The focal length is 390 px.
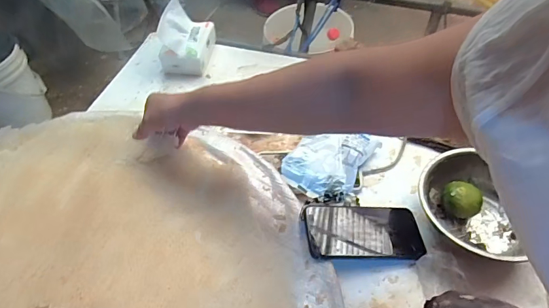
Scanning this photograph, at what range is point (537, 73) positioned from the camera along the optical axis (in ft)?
0.80

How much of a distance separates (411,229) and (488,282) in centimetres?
10.7

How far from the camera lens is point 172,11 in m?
0.77

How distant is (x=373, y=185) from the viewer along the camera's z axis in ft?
2.03

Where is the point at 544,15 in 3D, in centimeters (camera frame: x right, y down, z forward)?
(15.2, -7.9, 22.8)

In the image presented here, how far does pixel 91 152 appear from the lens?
609mm

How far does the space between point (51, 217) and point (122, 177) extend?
11.3cm

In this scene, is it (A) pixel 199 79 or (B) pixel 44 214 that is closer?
(B) pixel 44 214

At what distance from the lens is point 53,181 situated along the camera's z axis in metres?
0.58

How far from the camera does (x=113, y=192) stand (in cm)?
55.4

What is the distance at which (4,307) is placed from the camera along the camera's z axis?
464 mm

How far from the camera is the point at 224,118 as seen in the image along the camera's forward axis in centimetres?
48.6

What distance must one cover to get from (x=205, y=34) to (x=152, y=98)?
1.049ft

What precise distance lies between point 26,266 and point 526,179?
1.827ft

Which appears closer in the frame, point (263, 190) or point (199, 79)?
point (263, 190)

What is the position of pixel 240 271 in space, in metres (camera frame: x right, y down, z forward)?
(-0.044, 0.144, 0.483)

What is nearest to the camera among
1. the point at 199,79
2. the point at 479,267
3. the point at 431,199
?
the point at 479,267

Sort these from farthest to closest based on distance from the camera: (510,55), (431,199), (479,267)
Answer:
(431,199)
(479,267)
(510,55)

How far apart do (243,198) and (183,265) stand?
4.57 inches

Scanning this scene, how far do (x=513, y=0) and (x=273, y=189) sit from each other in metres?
0.39

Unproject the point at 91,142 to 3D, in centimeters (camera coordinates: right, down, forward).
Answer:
(-30.2, -1.9, 61.7)

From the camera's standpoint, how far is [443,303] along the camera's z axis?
0.47m

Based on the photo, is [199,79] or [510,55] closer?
[510,55]
